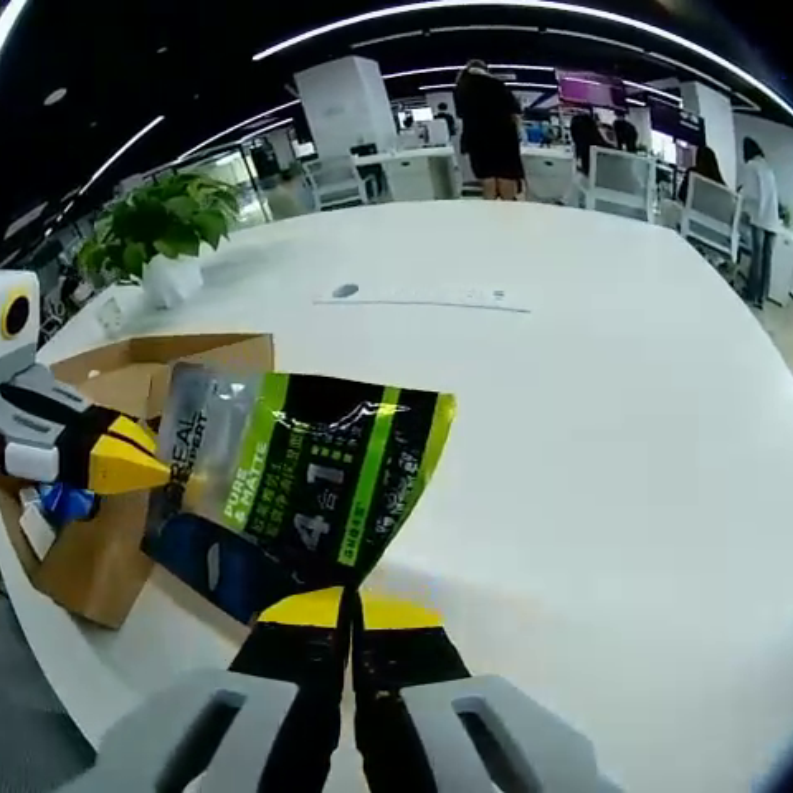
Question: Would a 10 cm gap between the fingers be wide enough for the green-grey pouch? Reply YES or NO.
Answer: YES

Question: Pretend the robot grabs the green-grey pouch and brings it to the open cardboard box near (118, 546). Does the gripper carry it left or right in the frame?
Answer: Left

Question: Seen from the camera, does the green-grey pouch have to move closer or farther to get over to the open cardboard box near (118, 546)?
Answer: Farther

